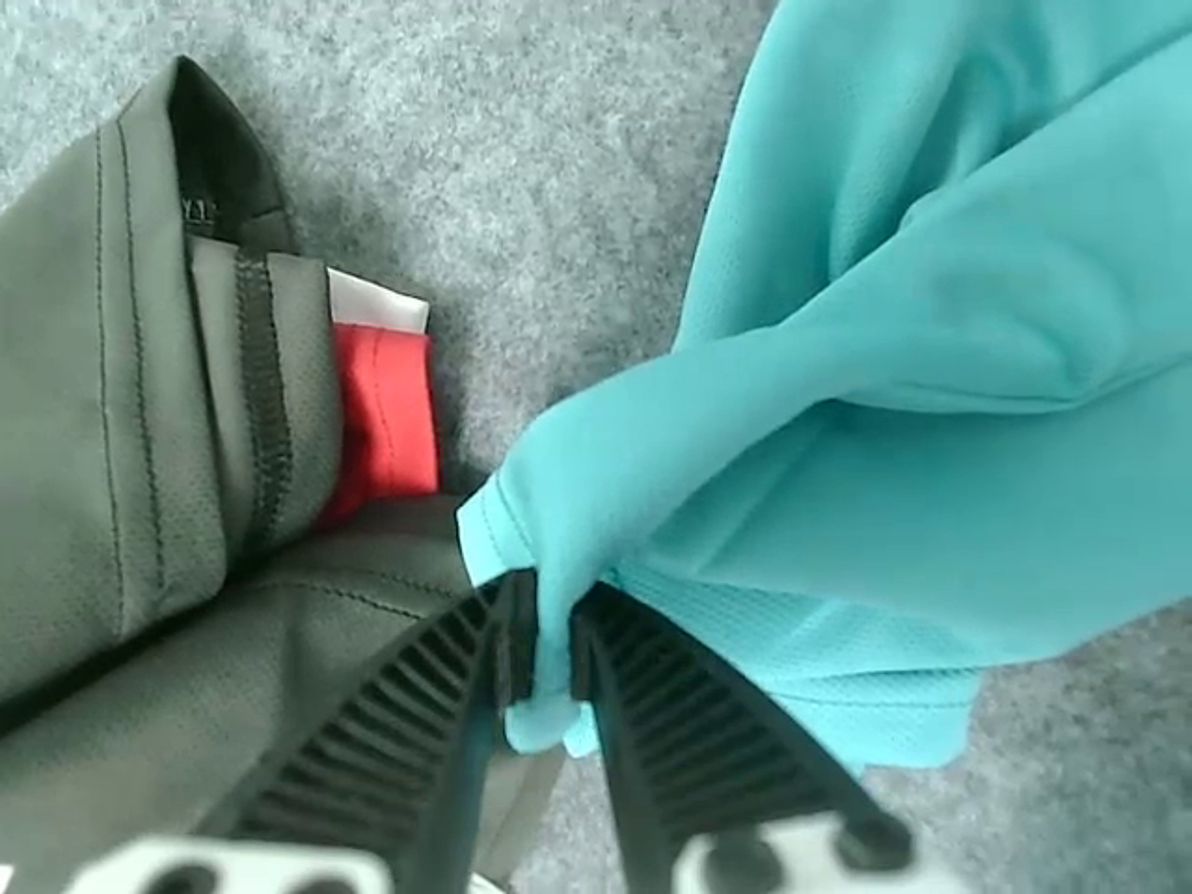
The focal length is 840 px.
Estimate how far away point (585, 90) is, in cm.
18.6
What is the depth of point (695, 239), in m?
0.181
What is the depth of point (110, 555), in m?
0.144
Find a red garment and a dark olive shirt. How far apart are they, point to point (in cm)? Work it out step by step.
Red garment: at (380, 419), depth ≈ 18.1 cm
Dark olive shirt: at (131, 427), depth ≈ 15.6 cm
Offset across the image ≈ 4.0 cm
Depth offset = 18.1 - 15.6 = 2.5 cm
Distance = √(offset across the image² + depth offset²) = √(4.0² + 2.5²) = 4.7 cm
